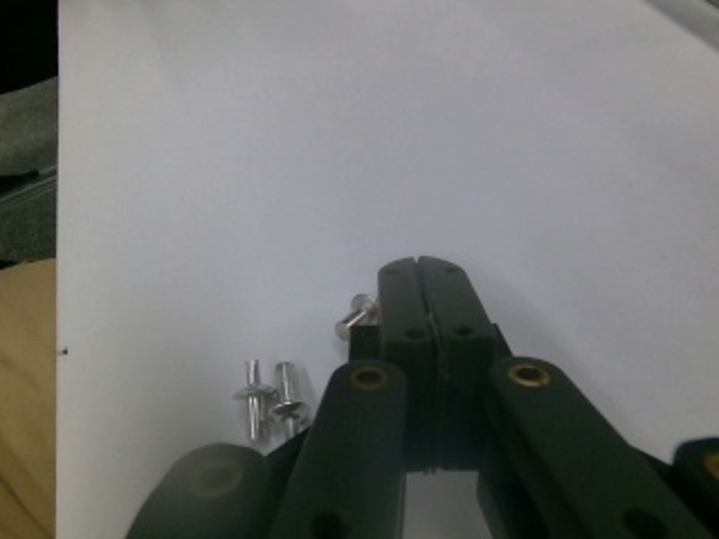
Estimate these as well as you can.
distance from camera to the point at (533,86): 0.15 m
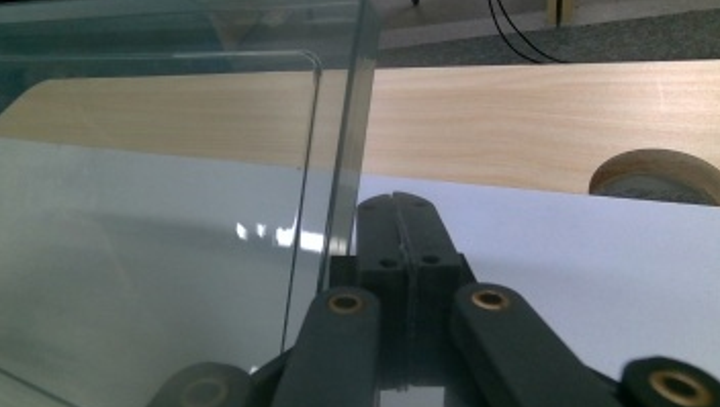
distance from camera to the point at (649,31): 1.19 m
